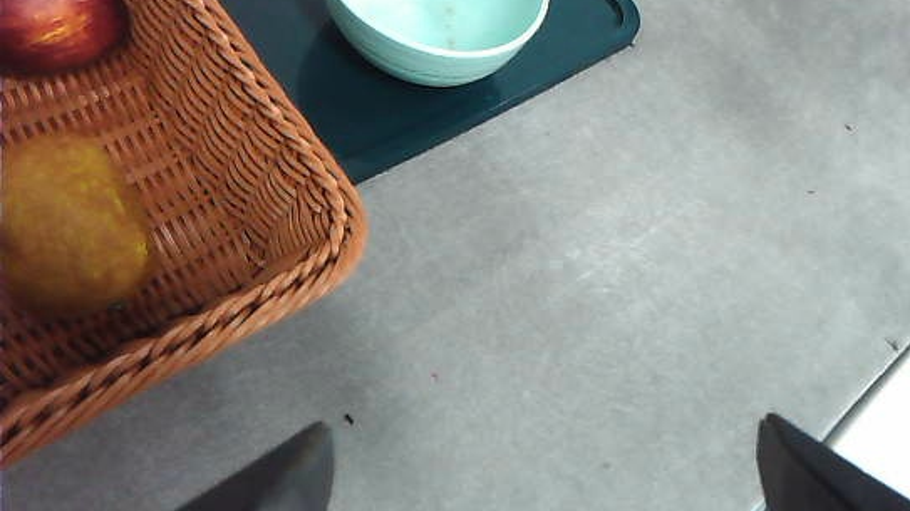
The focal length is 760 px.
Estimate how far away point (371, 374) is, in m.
0.35
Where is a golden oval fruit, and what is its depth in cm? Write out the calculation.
Location: (66, 227)
Opposite edges: (77, 136), (77, 310)
Apparent span = 310 - 136 = 174 px
Actual span ~ 6.9 cm
Depth = focal length * actual span / apparent span = 760 * 6.9 / 174 = 30.1 cm
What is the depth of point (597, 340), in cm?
39.4
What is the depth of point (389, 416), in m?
0.34
